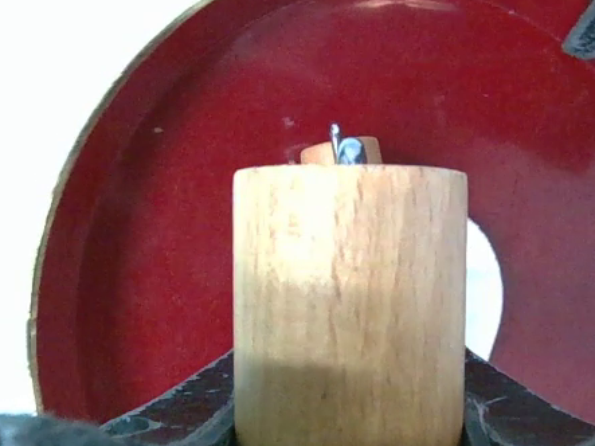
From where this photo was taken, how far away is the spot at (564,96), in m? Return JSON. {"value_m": 0.258}
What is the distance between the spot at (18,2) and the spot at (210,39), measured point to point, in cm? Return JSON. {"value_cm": 6.9}
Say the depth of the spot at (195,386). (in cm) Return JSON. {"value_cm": 9.4}
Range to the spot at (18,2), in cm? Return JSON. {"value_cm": 22.1}
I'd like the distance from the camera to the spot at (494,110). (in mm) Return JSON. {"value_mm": 252}
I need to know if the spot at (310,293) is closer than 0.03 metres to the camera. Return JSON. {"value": false}
